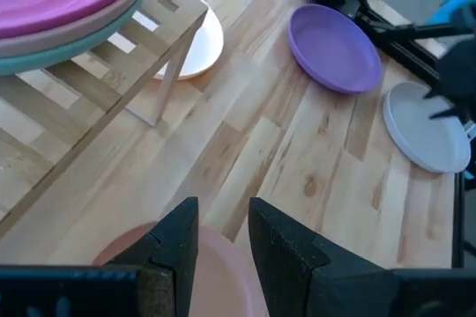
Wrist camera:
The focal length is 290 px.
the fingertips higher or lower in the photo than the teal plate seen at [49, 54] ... lower
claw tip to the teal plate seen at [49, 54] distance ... 108 mm
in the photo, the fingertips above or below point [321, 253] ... above
